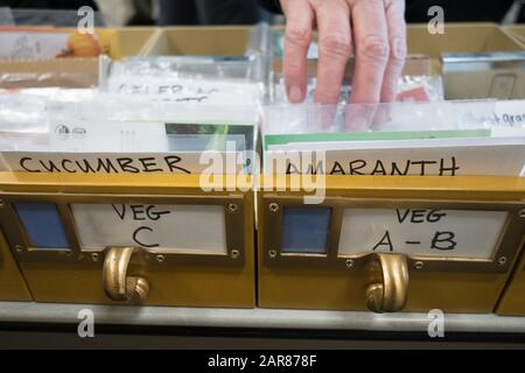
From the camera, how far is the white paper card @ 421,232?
32.1 centimetres
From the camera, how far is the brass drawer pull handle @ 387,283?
30.8 centimetres
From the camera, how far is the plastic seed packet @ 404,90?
44.2 centimetres
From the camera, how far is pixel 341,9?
38.9 centimetres
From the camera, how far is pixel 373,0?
38.8 centimetres
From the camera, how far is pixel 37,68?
45.0 centimetres
